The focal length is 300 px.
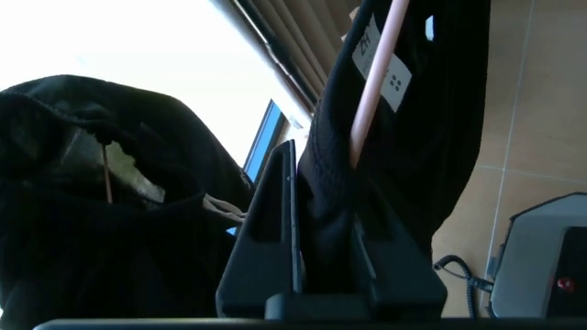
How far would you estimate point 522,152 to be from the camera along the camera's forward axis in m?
1.05

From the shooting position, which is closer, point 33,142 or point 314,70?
point 33,142

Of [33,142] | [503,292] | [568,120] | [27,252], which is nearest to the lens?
[27,252]

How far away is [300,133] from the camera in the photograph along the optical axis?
154.5 centimetres

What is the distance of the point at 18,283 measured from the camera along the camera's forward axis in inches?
8.47

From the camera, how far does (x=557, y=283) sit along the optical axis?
684 mm

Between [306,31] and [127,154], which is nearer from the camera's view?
[127,154]

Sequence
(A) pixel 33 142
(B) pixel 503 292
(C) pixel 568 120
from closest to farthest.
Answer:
1. (A) pixel 33 142
2. (B) pixel 503 292
3. (C) pixel 568 120

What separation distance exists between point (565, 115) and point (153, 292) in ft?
4.45

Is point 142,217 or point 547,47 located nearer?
point 142,217

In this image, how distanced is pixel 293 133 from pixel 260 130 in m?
0.18

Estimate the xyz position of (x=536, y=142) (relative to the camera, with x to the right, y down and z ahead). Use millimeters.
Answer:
(873, -80, 1035)

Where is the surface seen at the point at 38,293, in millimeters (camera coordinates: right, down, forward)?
(-187, 96, 218)

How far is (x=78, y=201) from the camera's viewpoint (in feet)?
0.81

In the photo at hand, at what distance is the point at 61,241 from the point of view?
0.23 m

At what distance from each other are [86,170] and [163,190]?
0.10 meters

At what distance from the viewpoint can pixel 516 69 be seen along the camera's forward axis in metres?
1.16

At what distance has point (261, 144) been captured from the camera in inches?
61.37

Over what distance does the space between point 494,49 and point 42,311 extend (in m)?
1.58

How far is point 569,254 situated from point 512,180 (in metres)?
0.39

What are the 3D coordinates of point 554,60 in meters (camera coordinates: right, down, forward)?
(1.001, -0.399, 1.105)

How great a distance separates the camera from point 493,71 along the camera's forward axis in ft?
3.94

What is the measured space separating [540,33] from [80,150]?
1.58 metres
